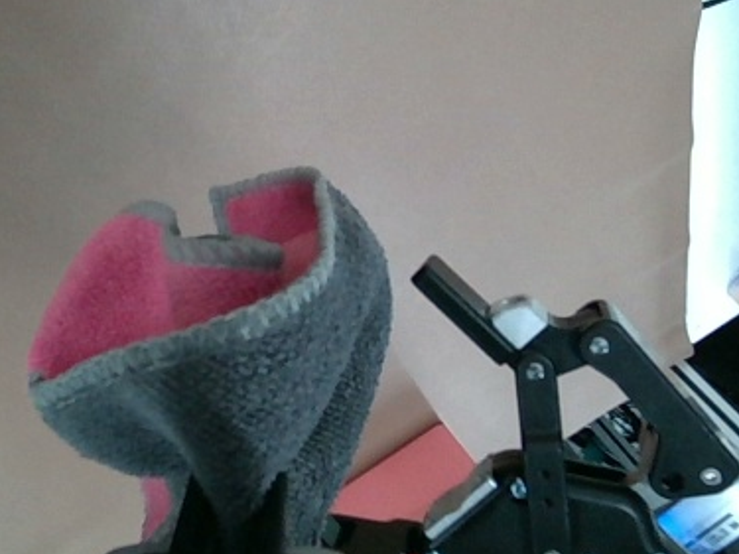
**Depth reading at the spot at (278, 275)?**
Looks like 153 millimeters.

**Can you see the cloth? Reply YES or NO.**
YES

